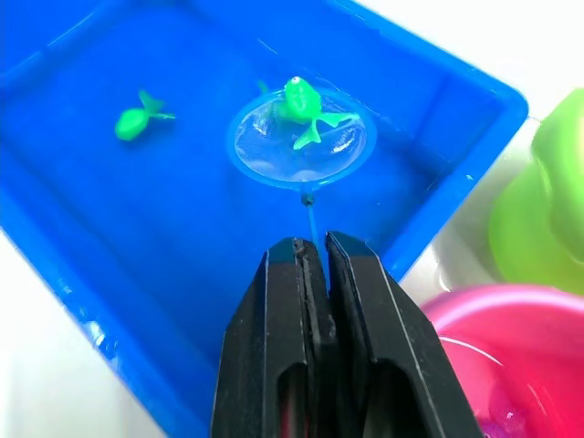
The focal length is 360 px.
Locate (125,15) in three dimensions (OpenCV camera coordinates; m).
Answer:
(-0.120, -0.144, 0.253)

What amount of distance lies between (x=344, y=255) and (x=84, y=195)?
193 millimetres

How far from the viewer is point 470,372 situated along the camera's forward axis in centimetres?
16.5

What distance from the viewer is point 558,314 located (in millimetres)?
120

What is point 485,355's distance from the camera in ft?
0.54

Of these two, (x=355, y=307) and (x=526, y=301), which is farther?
(x=526, y=301)

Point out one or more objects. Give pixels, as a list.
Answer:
- net (301,139)

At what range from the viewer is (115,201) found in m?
0.21

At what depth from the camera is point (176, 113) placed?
23.1 centimetres

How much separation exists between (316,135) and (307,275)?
114 mm

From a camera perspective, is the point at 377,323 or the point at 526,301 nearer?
the point at 377,323

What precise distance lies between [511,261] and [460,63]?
4.10 inches

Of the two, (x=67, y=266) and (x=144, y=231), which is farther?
(x=144, y=231)

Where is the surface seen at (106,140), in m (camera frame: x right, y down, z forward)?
(-0.118, -0.048, 0.226)

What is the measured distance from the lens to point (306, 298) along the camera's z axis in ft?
0.22

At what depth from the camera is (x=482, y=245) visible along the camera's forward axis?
0.20m

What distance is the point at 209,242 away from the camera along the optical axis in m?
0.20

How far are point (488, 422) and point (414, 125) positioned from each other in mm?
152
